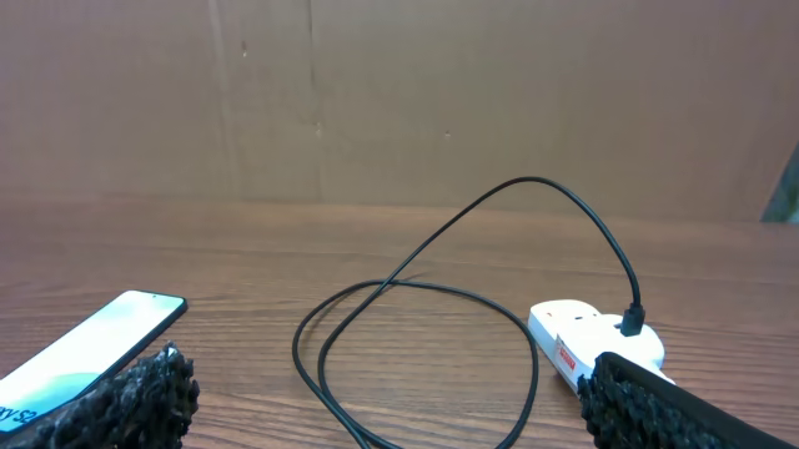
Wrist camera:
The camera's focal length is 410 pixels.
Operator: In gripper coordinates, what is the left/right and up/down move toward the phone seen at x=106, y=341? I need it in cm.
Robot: The sideways and vertical offset from the gripper's axis to the phone seen at x=106, y=341 is 25.4 centimeters to the left and 16.9 centimeters down.
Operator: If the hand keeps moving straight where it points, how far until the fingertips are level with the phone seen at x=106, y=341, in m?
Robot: Ignoring sideways offset, the phone seen at x=106, y=341 is ahead of the fingertips along the tool axis by 0.203 meters.
